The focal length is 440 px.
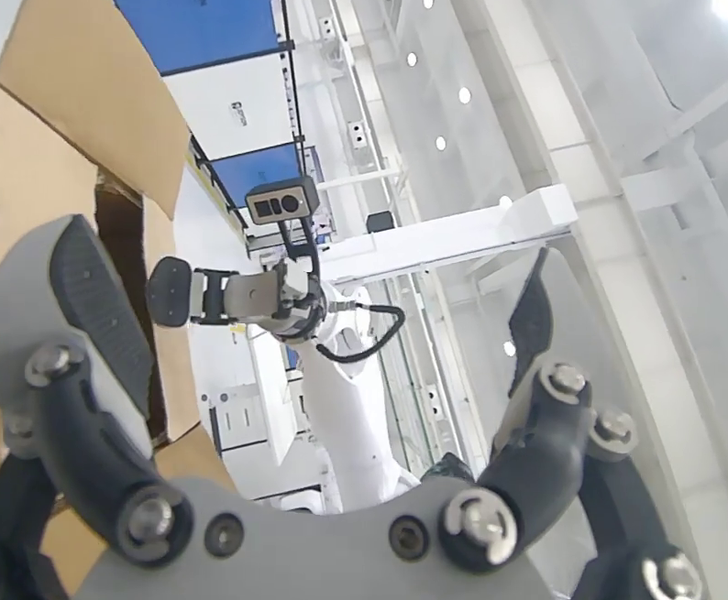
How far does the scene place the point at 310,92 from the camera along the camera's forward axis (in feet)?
21.860

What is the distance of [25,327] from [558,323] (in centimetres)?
10.8

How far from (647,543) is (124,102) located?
413 millimetres

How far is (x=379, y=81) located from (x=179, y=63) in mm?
4869

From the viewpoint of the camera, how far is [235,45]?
8.854ft

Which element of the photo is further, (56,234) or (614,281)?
(614,281)

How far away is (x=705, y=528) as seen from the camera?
4.786 meters

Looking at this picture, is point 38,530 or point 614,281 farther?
point 614,281

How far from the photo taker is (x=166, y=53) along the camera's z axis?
2596 mm

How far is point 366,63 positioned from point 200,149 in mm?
4227

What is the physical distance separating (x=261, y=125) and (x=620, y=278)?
398.2 cm

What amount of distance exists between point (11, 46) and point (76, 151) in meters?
0.089

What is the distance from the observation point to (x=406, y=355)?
7.256 meters

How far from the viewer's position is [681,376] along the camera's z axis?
4872 mm

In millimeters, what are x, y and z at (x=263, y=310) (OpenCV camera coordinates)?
(-85, 9, 374)

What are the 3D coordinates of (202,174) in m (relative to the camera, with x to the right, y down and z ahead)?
(-1.645, -1.271, 4.222)

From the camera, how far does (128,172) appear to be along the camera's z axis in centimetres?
37.3

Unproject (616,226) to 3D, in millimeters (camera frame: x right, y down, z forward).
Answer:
(2685, -785, 4858)

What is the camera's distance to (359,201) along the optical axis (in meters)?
7.030

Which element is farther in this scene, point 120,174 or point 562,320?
point 120,174

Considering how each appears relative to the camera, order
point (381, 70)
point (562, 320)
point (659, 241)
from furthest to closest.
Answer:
point (381, 70) > point (659, 241) > point (562, 320)

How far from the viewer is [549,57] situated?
4831mm

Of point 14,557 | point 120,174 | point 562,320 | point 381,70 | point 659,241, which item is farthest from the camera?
point 381,70
